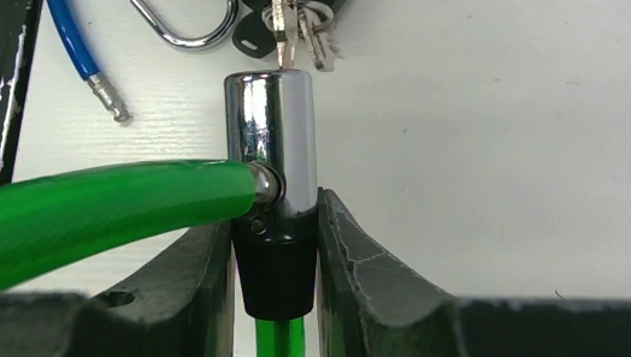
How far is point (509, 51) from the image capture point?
0.31 m

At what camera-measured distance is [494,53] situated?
31.0 centimetres

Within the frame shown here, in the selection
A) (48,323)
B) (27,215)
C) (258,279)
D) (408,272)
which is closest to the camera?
(48,323)

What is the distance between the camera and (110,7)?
0.31 meters

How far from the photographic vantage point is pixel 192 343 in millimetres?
69

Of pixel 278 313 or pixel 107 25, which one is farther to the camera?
pixel 107 25

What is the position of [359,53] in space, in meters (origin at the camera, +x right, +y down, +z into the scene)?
(0.026, -0.075, 0.309)

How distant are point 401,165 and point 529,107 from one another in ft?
0.27

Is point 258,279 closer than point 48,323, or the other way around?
point 48,323

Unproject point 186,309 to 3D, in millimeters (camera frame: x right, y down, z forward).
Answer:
(-17, 17, 69)

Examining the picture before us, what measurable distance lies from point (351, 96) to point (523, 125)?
0.10 m

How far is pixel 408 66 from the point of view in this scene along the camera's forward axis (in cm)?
30.8

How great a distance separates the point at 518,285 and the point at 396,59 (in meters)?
0.14

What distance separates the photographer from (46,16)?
12.25 inches

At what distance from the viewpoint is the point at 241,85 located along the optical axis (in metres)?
0.12

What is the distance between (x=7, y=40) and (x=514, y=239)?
0.32m

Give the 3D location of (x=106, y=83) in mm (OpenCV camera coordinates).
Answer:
(-123, -56, 296)

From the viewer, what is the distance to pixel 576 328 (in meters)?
0.04

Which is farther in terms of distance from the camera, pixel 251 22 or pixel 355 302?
pixel 251 22

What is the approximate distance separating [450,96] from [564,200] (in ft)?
0.27

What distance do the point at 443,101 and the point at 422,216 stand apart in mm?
69

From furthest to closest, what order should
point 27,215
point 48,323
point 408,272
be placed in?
point 408,272 > point 27,215 > point 48,323

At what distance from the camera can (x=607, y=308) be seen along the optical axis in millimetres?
36
